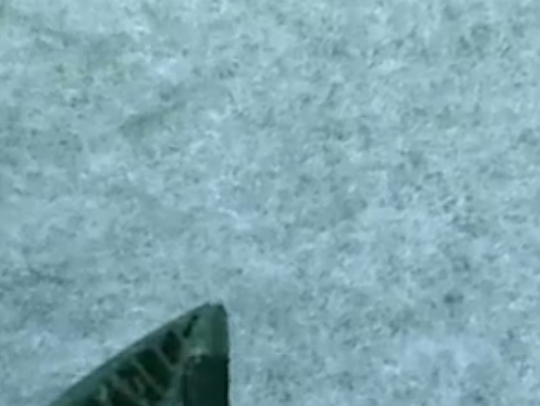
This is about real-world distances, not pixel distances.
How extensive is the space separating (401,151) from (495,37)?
0.033 metres

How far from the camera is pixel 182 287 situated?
153mm

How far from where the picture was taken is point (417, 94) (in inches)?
6.60

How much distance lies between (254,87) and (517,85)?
55 millimetres

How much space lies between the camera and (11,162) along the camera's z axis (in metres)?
0.155

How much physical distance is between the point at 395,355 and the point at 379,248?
0.066ft

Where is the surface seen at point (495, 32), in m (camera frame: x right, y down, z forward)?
(0.047, -0.036, 0.173)

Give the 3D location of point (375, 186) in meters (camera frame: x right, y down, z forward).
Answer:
(0.021, -0.003, 0.162)

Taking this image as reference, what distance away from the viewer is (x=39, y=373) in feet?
0.483

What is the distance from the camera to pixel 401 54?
0.169 meters

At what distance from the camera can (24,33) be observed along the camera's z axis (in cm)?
16.1

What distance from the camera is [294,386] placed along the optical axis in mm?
152

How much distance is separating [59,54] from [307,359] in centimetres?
7.5

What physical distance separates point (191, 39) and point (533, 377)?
93mm

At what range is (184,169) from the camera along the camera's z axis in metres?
0.158

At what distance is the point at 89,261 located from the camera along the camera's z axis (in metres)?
0.152

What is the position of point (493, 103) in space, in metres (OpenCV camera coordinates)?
(0.046, -0.020, 0.169)
